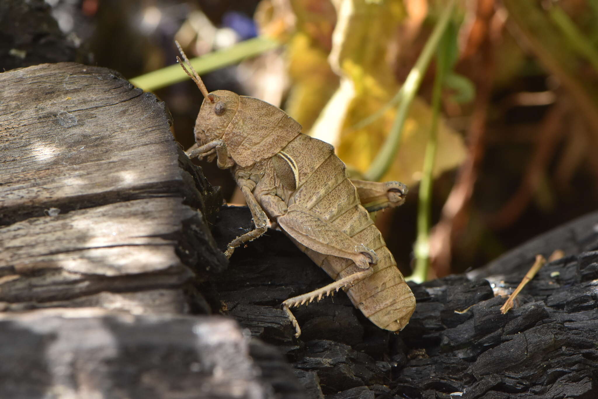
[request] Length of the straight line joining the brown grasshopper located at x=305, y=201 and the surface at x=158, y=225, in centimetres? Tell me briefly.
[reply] 2.9 centimetres
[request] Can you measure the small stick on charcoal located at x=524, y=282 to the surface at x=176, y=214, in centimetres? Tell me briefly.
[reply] 5.0 centimetres
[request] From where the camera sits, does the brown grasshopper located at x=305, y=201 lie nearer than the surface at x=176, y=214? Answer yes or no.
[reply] No
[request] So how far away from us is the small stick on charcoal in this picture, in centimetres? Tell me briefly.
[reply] About 9.6 centimetres from the camera.
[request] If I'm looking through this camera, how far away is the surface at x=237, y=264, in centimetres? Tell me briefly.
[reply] Around 9.1 centimetres.
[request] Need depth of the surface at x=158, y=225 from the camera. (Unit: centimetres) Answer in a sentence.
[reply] That's 7.4 centimetres.
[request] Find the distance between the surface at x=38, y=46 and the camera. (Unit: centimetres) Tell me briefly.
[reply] Depth: 11.2 centimetres.
